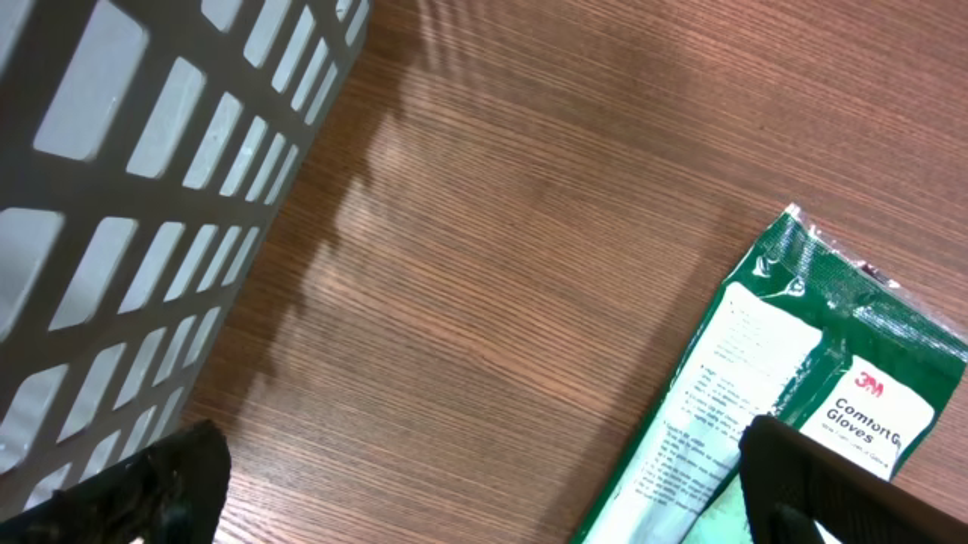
<question>fingertips—the packet at <819, 349> distance? Answer in a sentence.</question>
<answer>The gap between the jaw tips and the packet at <819, 349> is about 0.225 metres.</answer>
